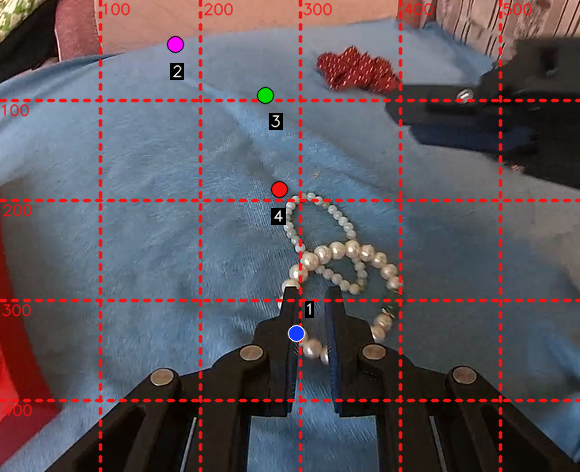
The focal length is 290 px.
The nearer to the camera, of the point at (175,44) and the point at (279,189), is the point at (279,189).
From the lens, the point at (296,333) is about 94mm away.
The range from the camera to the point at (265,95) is 267mm.
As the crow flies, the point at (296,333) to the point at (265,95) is 246mm.
